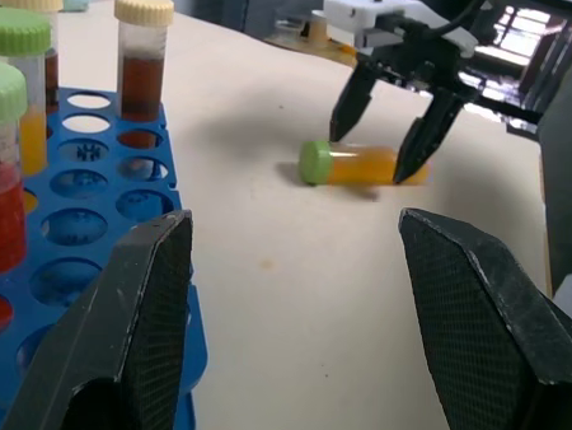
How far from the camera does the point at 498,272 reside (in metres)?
0.074

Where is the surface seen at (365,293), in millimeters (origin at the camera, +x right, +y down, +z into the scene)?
(45, 44, 292)

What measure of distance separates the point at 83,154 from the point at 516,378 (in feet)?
0.853

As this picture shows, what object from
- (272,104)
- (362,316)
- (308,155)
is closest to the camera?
(362,316)

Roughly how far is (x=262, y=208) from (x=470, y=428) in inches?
10.58

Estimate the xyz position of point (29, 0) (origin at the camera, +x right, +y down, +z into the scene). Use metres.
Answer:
(-0.137, -0.114, 0.249)

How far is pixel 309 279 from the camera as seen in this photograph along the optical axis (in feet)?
0.956

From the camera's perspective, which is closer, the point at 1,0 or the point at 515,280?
the point at 515,280

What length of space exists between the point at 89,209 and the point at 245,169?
166mm

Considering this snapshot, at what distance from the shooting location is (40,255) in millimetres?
194

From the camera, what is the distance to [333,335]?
0.260 m

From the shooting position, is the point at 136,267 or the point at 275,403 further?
the point at 275,403

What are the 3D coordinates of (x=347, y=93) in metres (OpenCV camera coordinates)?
(0.049, -0.098, 0.400)

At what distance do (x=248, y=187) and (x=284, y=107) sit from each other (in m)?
0.162

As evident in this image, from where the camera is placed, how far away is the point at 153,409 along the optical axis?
70 mm

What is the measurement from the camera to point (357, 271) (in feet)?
1.009

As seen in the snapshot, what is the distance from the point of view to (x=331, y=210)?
1.177ft

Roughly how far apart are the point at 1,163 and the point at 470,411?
0.516 ft

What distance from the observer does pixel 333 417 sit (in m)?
0.220

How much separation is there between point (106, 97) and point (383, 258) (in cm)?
21.4

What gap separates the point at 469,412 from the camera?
78mm

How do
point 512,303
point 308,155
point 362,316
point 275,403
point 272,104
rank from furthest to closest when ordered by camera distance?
point 272,104 > point 308,155 > point 362,316 > point 275,403 > point 512,303

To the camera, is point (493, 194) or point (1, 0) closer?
point (1, 0)
